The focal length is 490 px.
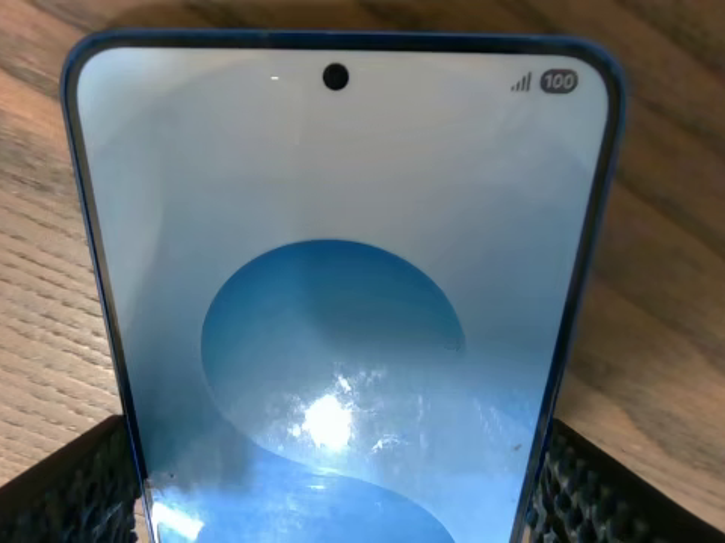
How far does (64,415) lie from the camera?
9.5cm

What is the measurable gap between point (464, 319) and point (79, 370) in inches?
2.86

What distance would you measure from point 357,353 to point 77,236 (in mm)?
51

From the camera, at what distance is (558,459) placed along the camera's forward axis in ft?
0.28

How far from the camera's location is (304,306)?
7.6 cm

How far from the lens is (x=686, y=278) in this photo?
88mm

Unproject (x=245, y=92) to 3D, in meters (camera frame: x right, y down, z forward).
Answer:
(-0.015, -0.023, 0.063)

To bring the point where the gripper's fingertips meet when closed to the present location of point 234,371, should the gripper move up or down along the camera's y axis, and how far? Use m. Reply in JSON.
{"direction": "up", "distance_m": 0.017}

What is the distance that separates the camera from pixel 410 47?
6.3 centimetres

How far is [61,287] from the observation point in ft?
0.28

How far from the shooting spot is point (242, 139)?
0.07 m

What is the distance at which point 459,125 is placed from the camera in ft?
0.21

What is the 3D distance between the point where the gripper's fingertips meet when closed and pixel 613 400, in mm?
56

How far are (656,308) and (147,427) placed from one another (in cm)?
9.4

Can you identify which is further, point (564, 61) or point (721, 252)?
point (721, 252)

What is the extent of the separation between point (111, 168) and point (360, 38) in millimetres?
39

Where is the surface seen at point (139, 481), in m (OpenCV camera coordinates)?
(-0.043, 0.041, 0.092)

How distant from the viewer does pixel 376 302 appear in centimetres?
7.6

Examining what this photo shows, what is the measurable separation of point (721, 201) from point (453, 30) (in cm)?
5.2

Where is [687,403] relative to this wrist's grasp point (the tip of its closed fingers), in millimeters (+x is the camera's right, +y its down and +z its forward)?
(70, -8, 4)

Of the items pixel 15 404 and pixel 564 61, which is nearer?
pixel 564 61

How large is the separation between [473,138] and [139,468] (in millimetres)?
83

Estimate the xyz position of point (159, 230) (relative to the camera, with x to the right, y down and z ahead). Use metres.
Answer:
(-0.030, -0.006, 0.071)

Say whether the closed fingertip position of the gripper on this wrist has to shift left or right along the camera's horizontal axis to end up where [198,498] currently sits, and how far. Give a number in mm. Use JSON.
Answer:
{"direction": "left", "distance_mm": 26}

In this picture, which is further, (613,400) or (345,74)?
(613,400)
